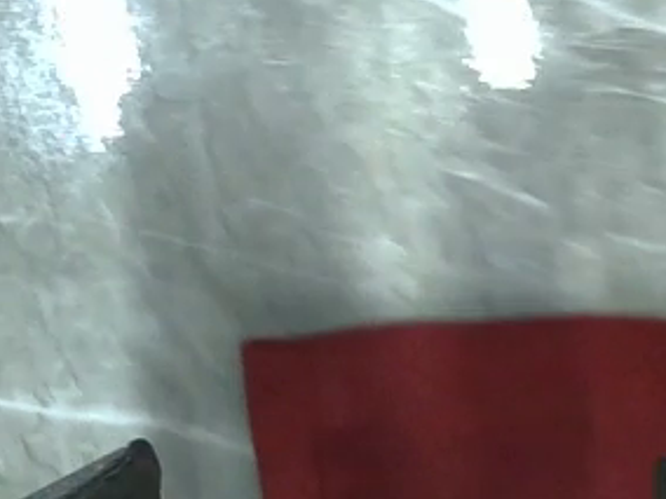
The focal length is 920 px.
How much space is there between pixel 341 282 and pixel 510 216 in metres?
0.03

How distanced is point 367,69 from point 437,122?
15 millimetres

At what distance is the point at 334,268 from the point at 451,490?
5.2cm

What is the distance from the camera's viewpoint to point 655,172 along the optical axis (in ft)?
0.55

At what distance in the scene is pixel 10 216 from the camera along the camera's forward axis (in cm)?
17.0

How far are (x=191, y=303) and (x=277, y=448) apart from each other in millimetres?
33

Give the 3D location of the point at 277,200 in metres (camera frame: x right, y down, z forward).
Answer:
(-0.009, -0.008, 0.169)

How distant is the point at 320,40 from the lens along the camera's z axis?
16.2cm

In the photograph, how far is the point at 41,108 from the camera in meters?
0.17

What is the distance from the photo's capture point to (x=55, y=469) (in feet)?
0.59

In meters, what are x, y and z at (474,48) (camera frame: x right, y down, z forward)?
(0.025, -0.035, 0.162)

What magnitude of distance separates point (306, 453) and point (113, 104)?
7.3 cm

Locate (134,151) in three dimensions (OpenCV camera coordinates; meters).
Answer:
(-0.034, -0.017, 0.167)

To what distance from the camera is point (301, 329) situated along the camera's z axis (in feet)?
0.57

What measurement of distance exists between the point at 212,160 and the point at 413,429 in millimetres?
64

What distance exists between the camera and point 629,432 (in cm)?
17.9

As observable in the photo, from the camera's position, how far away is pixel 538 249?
171 millimetres

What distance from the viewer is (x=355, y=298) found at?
0.568 ft
